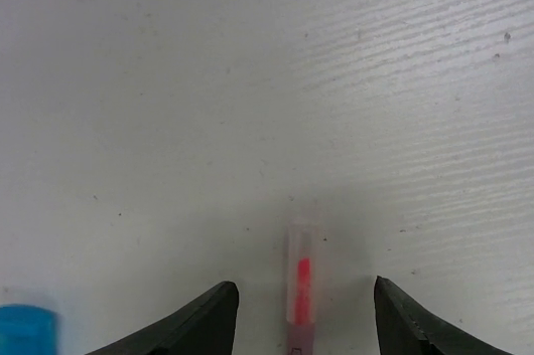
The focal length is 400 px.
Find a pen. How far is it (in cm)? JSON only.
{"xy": [302, 233], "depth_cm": 15.8}
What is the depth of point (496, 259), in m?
0.153
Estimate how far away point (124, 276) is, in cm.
16.9
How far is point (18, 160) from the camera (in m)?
0.162
